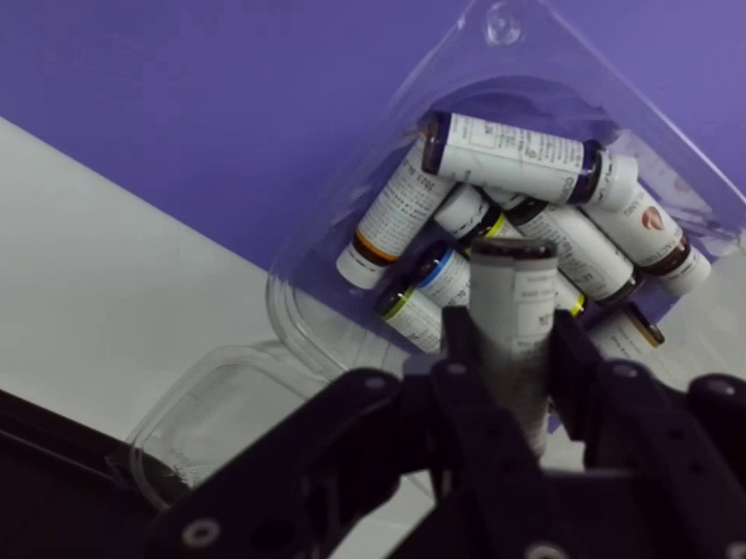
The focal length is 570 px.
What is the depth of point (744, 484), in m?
0.111
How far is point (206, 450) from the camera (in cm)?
32.8
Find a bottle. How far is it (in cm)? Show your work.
Position in the image: (550, 168)
Endpoints: (425, 142), (631, 183)
Apparent span = sqrt((631 - 425)^2 + (183 - 142)^2) = 210 px
Real span: about 7.6 cm
Depth = focal length * real span / apparent span = 570 * 7.6 / 210 = 20.6 cm
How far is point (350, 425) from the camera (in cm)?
10.6
